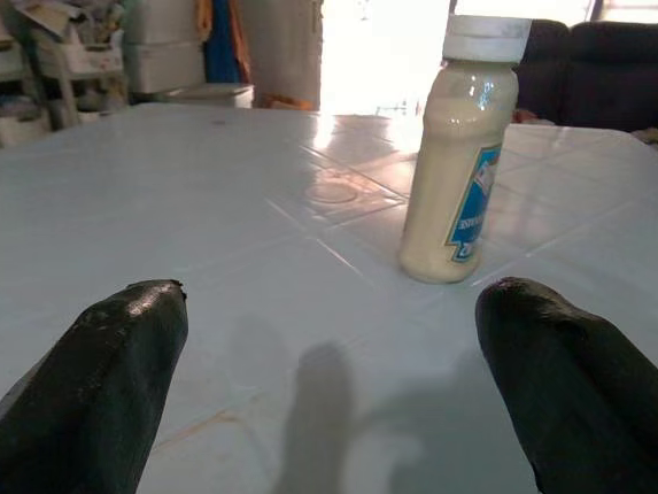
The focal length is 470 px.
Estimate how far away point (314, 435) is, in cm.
18.3
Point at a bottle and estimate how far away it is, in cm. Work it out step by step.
Pixel: (473, 97)
Opposite edges: (423, 138), (498, 155)
Apparent size = √((498 - 423)² + (155 - 138)²) = 77 px
Real size ≈ 4.0 cm
Depth = focal length · real size / apparent size = 470 · 4.0 / 77 = 24.4 cm
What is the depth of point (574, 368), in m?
0.069
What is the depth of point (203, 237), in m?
0.338
